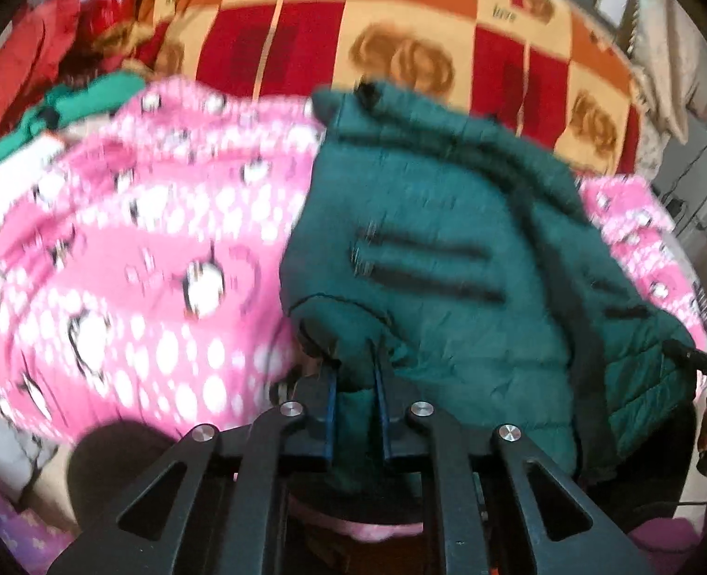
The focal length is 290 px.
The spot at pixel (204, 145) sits 0.300 m from the camera.
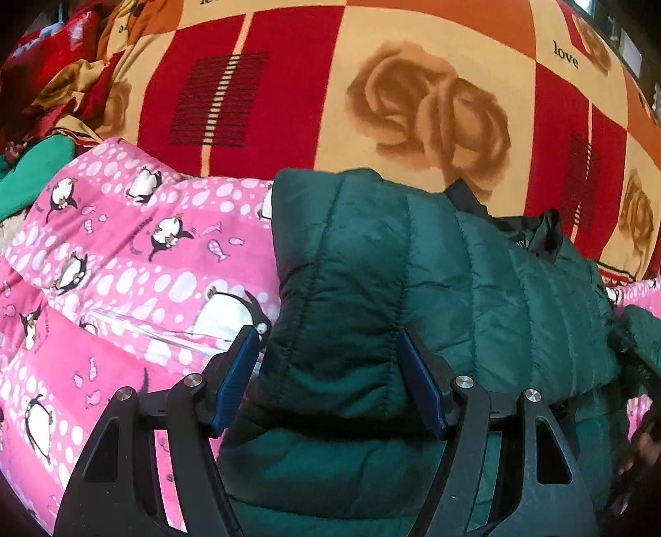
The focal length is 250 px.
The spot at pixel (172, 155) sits 0.264 m from the camera.
